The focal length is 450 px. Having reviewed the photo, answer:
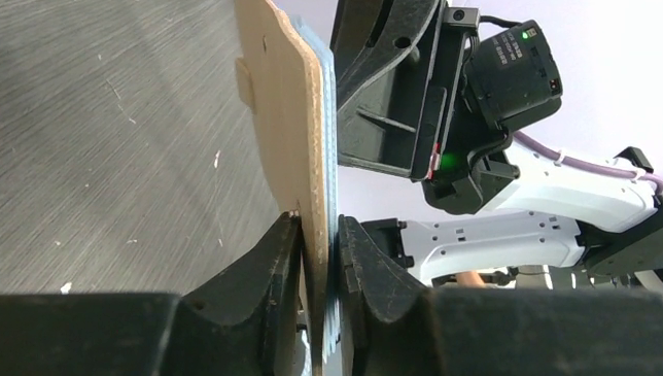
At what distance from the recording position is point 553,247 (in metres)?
0.485

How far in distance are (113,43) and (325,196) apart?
0.300 metres

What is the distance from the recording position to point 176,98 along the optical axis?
41.1 cm

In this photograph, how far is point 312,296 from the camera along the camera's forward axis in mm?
124

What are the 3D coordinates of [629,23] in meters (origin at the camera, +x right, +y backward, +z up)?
(0.447, -0.655, 0.247)

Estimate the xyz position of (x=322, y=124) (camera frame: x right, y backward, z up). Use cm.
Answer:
(-0.2, -11.5, 1.7)

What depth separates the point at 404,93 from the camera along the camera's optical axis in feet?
0.749

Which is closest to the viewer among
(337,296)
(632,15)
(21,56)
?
(337,296)

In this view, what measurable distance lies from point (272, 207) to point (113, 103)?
280mm

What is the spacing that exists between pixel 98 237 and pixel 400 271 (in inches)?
9.75

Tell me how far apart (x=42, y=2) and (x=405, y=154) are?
0.251 meters

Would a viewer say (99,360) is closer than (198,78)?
Yes

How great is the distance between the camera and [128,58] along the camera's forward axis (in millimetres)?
352

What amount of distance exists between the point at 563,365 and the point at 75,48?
0.345 m

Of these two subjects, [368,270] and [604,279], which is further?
[604,279]

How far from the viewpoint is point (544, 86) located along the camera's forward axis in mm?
285

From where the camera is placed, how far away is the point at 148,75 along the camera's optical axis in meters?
0.374

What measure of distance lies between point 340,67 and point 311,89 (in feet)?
0.319

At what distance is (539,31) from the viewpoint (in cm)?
28.2

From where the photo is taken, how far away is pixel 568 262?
0.496 metres

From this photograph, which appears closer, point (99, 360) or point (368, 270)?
point (99, 360)

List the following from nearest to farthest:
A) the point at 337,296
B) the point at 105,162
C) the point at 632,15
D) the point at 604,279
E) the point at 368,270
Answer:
1. the point at 368,270
2. the point at 337,296
3. the point at 105,162
4. the point at 604,279
5. the point at 632,15

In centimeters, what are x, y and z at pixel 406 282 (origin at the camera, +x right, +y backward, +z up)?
(1.4, -8.7, -1.8)
